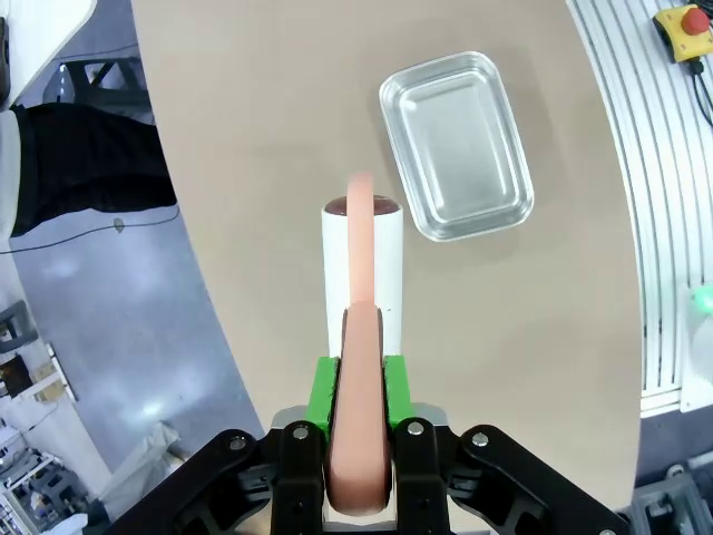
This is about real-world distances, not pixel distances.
- Any idea how far the point at (185, 357) is from the point at (89, 468)?
- 201.3 cm
- If I'm looking through this camera, how far away is the point at (89, 468)?
- 268.6 cm
- Going by depth from the camera, is the point at (173, 57) the nearer one relative to the point at (185, 357)? (Y/N)
- Y
